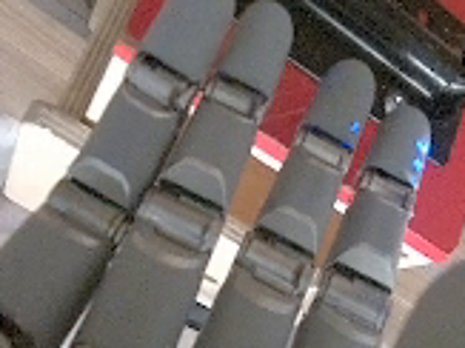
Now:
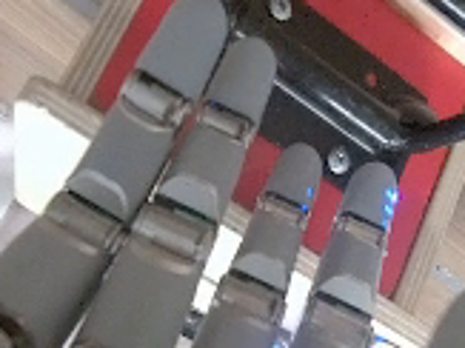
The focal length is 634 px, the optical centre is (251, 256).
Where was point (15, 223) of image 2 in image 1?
[6, 216]
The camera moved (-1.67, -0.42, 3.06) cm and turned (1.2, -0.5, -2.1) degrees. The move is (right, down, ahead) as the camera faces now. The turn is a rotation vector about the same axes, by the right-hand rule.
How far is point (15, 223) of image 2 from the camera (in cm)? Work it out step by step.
Same point in image 1: (6, 216)
Lens distortion: small
Without the rotation = (6, 216) rotated by (-1.2, 0.5, 2.1) degrees = (14, 221)
Disparity in y = 221 - 223 = -2 px, too small to triangulate
Depth ~ 58.5 cm
